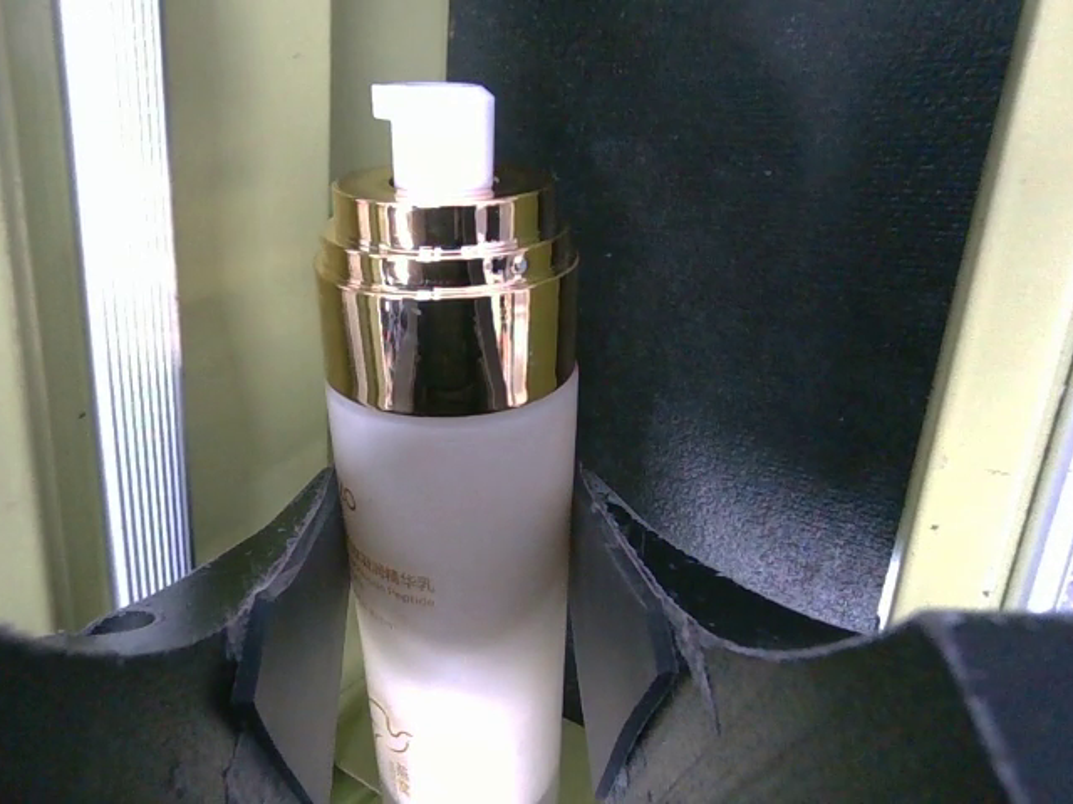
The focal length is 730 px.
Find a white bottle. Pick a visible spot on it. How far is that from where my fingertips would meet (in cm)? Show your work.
Where the fingertips would meet: at (463, 486), depth ~ 15.0 cm
White bottle: at (446, 263), depth ~ 10.0 cm
Ahead = object depth - fingertip depth = 10.0 - 15.0 = -5.0 cm
Right of the fingertips ~ -0.2 cm
Down from the fingertips ~ -3.6 cm
Total distance = sqrt(ahead**2 + right**2 + down**2) = sqrt((-5.0)**2 + (-0.2)**2 + (-3.6)**2) = 6.2 cm
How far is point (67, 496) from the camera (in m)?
0.10
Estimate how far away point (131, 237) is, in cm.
9.7
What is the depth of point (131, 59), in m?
0.09
